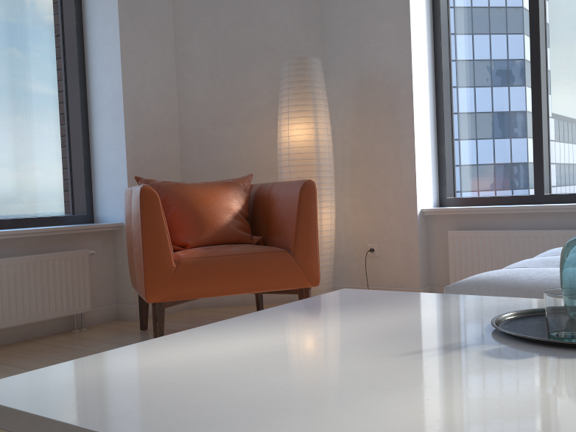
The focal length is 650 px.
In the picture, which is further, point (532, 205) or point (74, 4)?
point (74, 4)

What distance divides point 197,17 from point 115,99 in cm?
82

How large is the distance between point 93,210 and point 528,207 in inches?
104

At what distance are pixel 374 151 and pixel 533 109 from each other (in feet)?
3.28

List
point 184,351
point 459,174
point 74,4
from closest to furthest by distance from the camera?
point 184,351
point 74,4
point 459,174

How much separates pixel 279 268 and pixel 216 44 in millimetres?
1865

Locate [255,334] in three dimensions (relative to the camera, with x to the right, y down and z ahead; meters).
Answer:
(-0.06, 0.23, 1.25)

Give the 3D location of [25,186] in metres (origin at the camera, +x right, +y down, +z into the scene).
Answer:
(-1.57, -0.18, 3.92)

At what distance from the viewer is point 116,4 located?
3936mm

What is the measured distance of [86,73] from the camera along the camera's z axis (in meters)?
4.13

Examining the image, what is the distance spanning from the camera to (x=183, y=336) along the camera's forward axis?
1.26 metres

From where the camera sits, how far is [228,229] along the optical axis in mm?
3354

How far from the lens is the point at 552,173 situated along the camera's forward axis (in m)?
4.04

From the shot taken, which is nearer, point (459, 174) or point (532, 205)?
point (532, 205)

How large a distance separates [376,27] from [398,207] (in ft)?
3.80

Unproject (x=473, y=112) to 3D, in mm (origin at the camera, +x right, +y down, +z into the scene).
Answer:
(1230, -681, 4316)

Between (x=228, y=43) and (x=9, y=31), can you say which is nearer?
(x=9, y=31)

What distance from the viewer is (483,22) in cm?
425

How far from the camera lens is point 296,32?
4.41 m

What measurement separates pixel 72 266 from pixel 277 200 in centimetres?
124

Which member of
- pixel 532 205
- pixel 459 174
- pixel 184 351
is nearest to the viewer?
pixel 184 351

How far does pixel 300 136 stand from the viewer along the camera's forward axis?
3.90m

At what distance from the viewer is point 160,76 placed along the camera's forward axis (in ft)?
13.7
